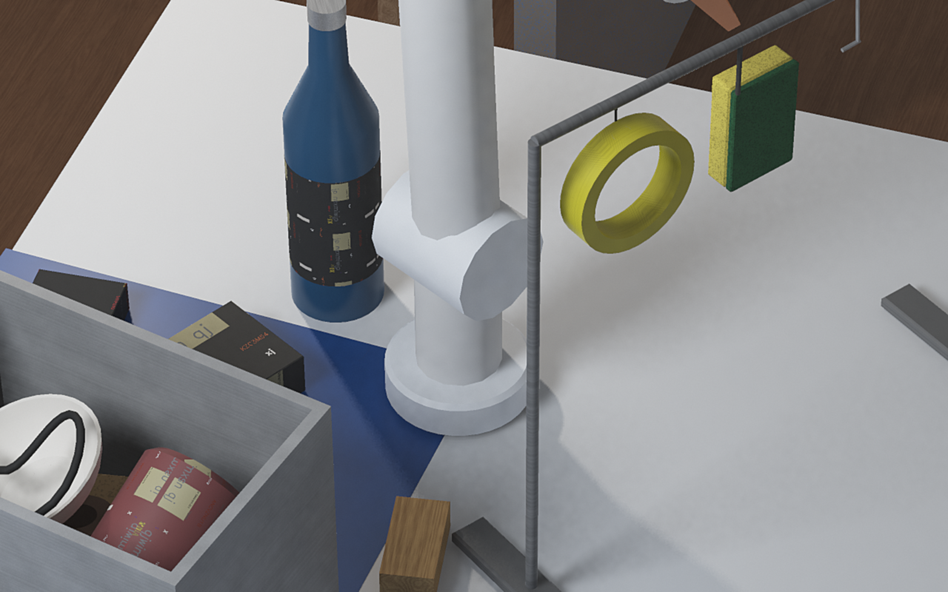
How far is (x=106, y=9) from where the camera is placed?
4.890 m

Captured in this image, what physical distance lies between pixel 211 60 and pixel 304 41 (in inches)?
3.33

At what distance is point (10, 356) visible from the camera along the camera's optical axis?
2884 mm

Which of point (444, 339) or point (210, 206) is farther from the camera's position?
point (210, 206)

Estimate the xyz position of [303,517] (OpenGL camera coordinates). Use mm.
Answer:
(-122, -159, -2760)

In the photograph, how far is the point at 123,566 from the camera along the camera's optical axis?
2627 mm

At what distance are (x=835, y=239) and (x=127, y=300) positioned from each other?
58.5 cm

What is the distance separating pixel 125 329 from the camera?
2.794 metres

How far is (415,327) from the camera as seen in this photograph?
3012mm

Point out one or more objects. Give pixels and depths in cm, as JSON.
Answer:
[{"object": "block", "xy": [415, 545], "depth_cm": 290.0}, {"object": "sponge", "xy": [753, 118], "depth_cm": 273.3}]

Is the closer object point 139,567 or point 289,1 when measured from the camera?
point 139,567

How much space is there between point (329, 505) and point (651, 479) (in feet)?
1.018

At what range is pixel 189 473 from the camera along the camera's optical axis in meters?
2.732

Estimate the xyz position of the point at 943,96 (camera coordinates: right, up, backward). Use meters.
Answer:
(0.579, 0.246, -4.755)

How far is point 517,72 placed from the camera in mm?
3351

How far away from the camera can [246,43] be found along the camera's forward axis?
338.2 centimetres

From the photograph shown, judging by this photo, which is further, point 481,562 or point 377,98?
point 377,98

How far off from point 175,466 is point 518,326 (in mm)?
464
